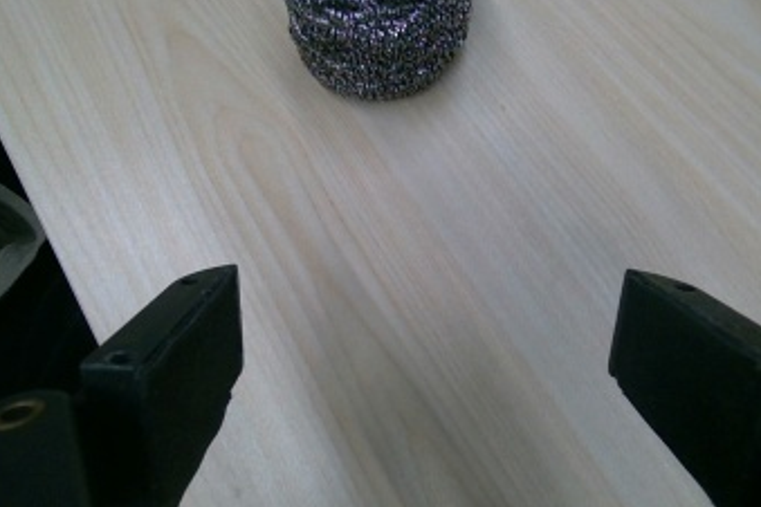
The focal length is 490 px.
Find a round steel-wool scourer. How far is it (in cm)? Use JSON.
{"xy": [378, 37], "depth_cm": 13.6}
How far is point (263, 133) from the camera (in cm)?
16.2
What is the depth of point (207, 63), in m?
0.169
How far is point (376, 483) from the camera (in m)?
0.136
